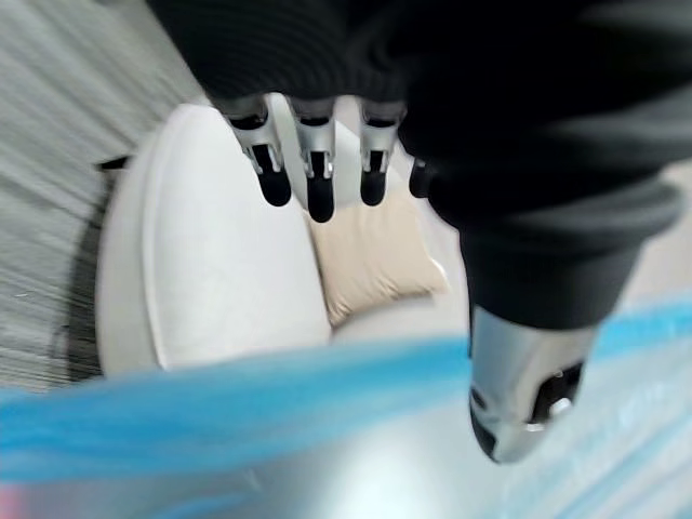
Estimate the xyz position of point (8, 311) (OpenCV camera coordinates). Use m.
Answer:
(-0.608, 0.077, 0.564)

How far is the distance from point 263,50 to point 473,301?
0.063 m

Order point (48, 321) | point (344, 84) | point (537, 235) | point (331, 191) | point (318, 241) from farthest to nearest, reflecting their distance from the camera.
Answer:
point (318, 241), point (48, 321), point (331, 191), point (344, 84), point (537, 235)

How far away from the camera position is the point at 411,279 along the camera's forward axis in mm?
870

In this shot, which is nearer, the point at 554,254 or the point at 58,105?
the point at 554,254

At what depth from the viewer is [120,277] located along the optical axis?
482 millimetres

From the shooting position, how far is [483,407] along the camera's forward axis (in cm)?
7.5

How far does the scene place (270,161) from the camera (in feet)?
0.544

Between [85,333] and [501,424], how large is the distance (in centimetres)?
85.5

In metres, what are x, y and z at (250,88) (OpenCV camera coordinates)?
(-0.025, -0.043, 0.077)

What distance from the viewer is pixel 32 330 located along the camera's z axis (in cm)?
59.2

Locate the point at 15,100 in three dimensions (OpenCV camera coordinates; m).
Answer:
(-0.724, -0.360, 0.681)

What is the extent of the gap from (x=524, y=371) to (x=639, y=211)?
3.3 centimetres

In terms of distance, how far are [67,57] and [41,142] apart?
30.1 cm

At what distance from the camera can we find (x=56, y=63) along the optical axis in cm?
80.1

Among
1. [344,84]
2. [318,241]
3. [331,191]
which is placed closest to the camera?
[344,84]

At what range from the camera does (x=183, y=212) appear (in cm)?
51.7

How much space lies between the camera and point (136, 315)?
453 millimetres

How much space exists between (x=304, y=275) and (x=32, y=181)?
596mm

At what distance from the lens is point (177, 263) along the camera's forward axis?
0.480 m

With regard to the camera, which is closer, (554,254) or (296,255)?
(554,254)

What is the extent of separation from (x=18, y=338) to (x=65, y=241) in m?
0.225

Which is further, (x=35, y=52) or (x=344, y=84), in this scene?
(x=35, y=52)
